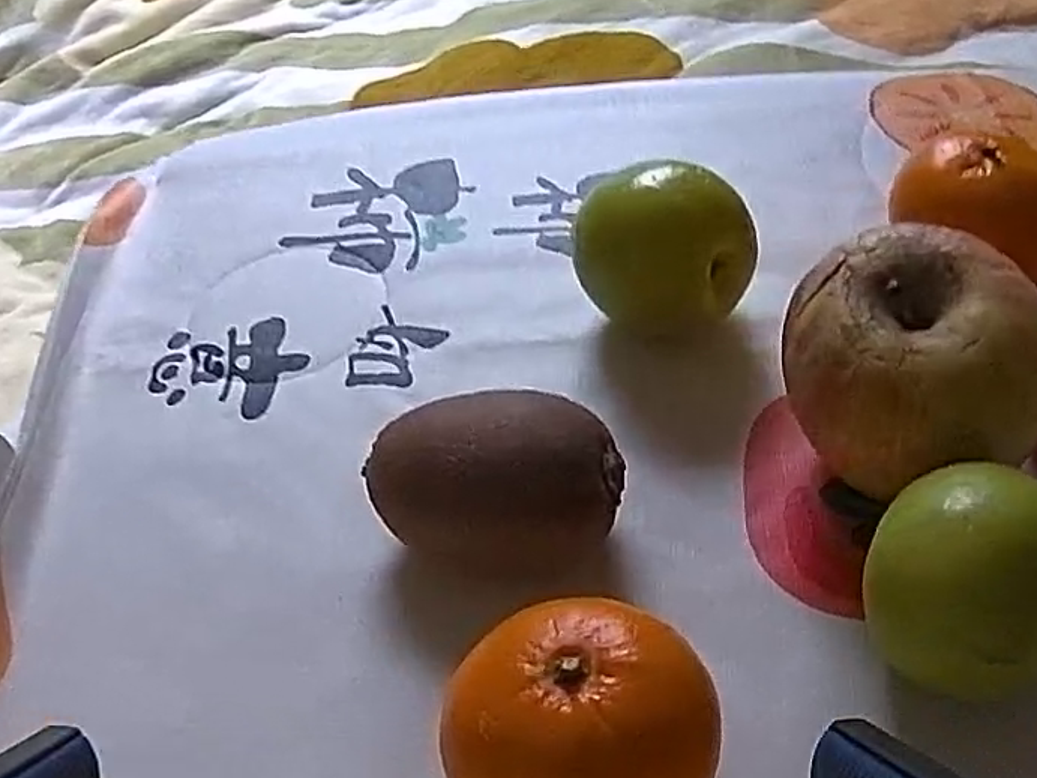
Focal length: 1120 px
If I pad the canvas so the white printed cloth seen at [251, 613] ends up centred, which side needs the extra padding, right or left?
Left.
Would lifting the white printed cloth seen at [251, 613] straight up in the picture leave it on the left side of the image?
Yes.
